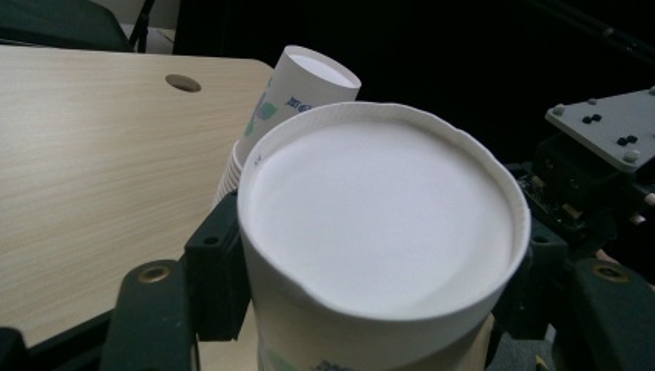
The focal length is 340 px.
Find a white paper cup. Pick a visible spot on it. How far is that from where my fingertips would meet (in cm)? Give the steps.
Where the fingertips would meet: at (356, 208), depth ≈ 11.4 cm
White paper cup: at (385, 214), depth ≈ 7.6 cm
Forward = object depth − fingertip depth = 7.6 − 11.4 = -3.8 cm
Right of the fingertips ≈ 0.3 cm
Down from the fingertips ≈ -0.1 cm
Straight-line distance = √(forward² + right² + down²) = √((-3.8)² + 0.3² + (-0.1)²) = 3.8 cm
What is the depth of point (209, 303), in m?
0.07
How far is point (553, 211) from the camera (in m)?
0.21
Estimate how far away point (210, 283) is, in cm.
7.2
